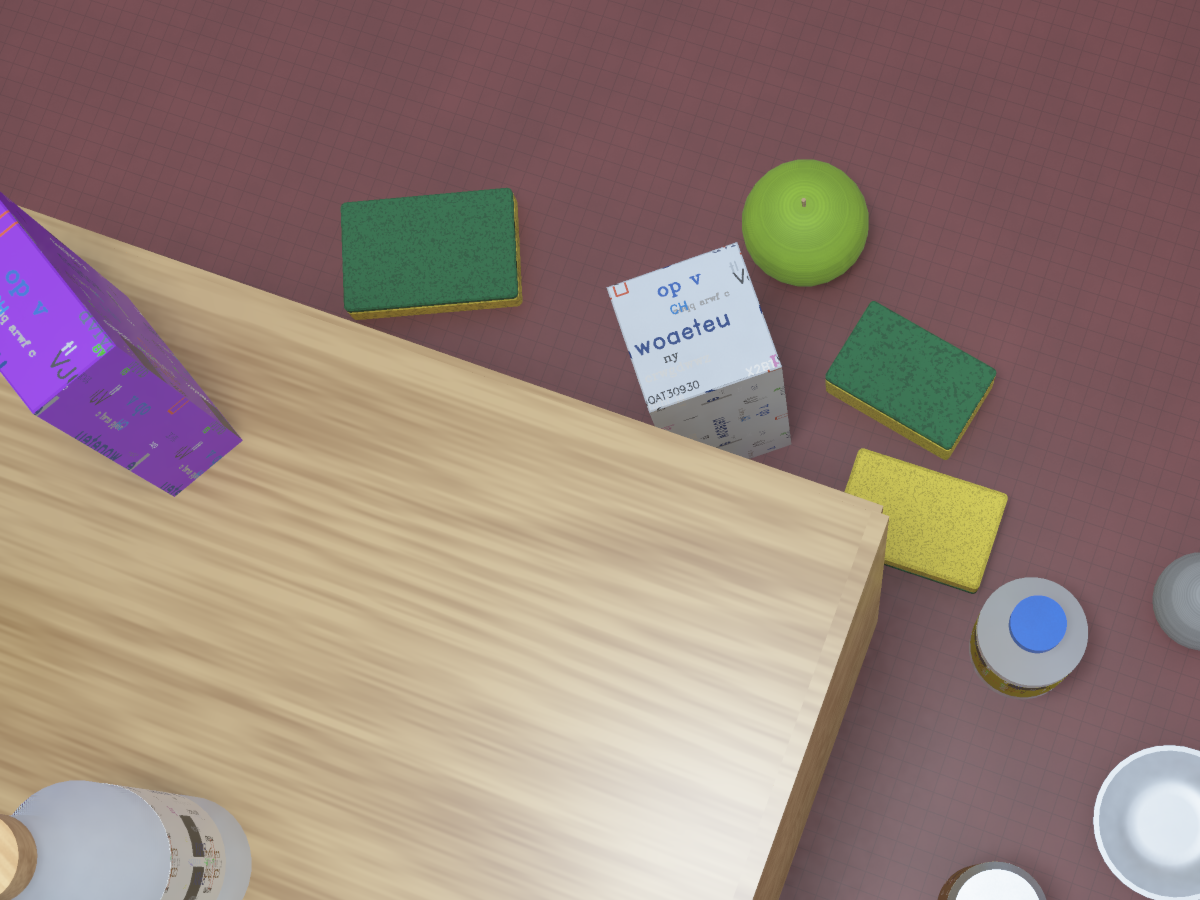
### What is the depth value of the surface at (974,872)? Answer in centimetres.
113.3

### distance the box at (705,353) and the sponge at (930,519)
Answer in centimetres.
22.3

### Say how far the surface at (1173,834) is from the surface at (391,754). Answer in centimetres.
53.3

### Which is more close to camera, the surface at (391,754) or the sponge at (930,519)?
surface at (391,754)

